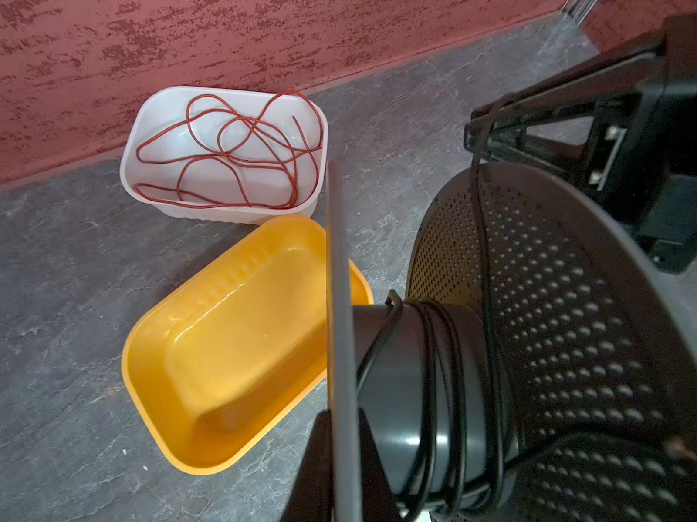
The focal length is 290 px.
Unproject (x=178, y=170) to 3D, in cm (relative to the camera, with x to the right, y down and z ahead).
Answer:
(-24.2, -12.0, 40.8)

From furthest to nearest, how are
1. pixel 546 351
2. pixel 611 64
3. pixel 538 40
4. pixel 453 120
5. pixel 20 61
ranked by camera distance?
pixel 538 40 → pixel 453 120 → pixel 20 61 → pixel 611 64 → pixel 546 351

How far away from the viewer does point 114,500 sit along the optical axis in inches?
11.92

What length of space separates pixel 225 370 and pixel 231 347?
2.5 centimetres

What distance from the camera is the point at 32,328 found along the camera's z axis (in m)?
0.346

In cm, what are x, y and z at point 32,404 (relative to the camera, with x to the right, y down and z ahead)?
(-36.1, 15.3, 32.3)

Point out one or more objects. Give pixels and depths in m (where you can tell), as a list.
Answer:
- black perforated spool [558, 338]: 0.086 m
- glossy orange plastic tray [218, 361]: 0.345 m
- string-thin black wire [445, 384]

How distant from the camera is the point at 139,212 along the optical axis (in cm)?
39.7

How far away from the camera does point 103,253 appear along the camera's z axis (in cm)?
37.7

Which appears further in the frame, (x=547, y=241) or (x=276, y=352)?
(x=276, y=352)

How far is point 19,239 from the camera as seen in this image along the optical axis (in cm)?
37.6

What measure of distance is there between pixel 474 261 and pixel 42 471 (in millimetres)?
472

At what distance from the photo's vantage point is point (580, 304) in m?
0.078

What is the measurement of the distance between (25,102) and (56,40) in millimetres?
96

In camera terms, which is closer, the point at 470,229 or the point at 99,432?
the point at 470,229

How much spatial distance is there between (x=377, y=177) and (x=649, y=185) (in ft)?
1.089

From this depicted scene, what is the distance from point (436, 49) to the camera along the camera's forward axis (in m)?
0.515

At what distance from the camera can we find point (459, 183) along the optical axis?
0.144m
